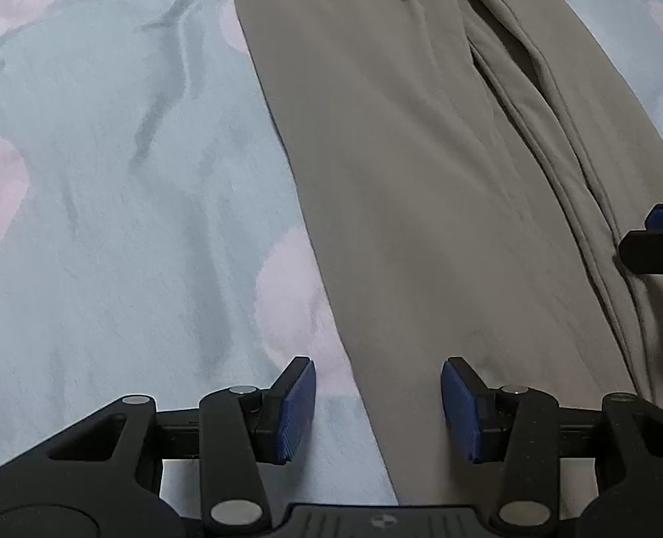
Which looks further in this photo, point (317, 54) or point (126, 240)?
point (317, 54)

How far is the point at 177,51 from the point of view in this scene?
0.215 meters

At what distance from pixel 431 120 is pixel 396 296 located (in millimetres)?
87

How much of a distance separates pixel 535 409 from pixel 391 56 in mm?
192

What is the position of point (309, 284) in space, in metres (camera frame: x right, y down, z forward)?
(-0.008, 0.005, 0.177)

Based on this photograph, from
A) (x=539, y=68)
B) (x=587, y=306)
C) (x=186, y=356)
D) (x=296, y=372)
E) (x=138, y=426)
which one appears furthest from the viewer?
(x=539, y=68)

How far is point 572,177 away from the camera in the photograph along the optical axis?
20.5 centimetres

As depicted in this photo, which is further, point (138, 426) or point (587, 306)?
point (587, 306)

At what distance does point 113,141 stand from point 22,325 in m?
0.085

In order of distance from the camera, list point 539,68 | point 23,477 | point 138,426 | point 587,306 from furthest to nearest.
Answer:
1. point 539,68
2. point 587,306
3. point 138,426
4. point 23,477

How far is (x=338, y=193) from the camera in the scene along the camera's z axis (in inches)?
7.47

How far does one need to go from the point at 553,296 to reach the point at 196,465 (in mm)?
148

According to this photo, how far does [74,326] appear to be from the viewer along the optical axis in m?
0.161

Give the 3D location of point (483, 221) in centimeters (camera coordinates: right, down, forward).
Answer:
(6.1, -1.9, 19.2)

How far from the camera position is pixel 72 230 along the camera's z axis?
0.570 feet

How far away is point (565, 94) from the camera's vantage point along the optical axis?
22.2 cm

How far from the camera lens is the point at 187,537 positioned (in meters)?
0.056

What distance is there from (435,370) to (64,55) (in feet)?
0.752

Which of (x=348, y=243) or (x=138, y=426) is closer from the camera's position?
(x=138, y=426)

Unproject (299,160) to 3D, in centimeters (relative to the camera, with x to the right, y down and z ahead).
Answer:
(-1.3, -4.3, 19.4)

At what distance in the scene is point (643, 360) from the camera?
0.178m

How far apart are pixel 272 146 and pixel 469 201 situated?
85 mm

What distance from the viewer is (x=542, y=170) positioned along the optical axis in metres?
0.209
